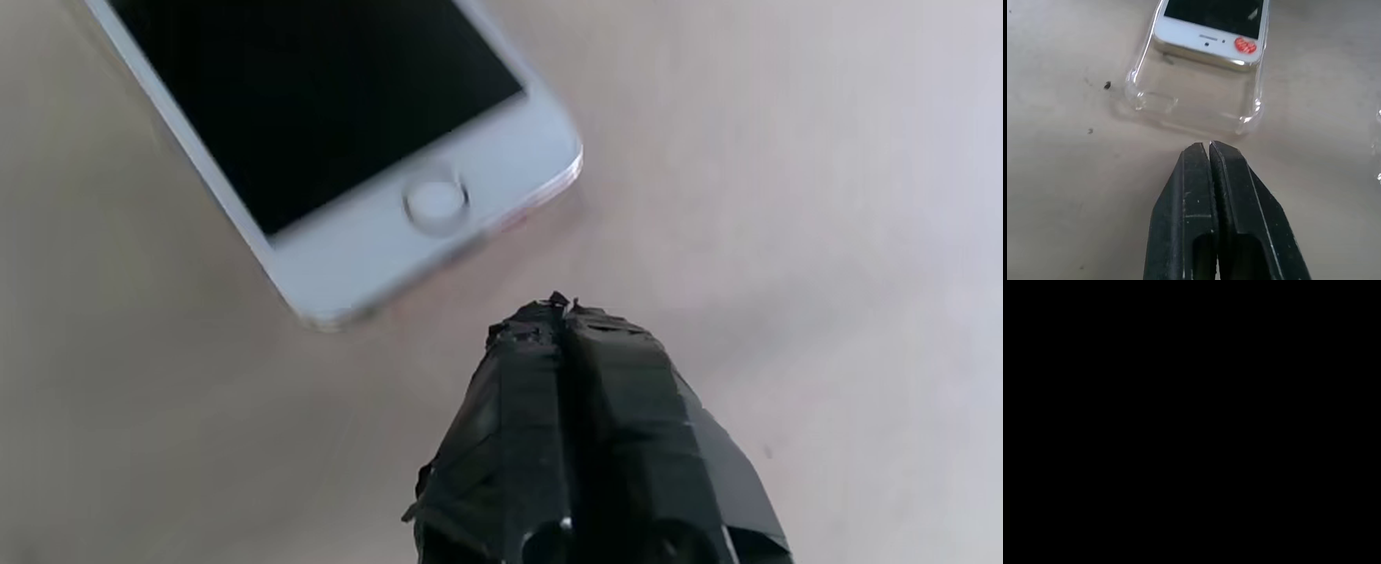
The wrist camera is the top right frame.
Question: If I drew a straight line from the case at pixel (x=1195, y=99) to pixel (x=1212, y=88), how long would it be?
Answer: Looks like 0.010 m.

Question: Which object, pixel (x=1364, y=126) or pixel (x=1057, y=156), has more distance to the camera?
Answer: Pixel (x=1364, y=126) lies farther out.

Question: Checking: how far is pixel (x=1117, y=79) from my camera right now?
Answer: It's roughly 0.113 m from the lens.

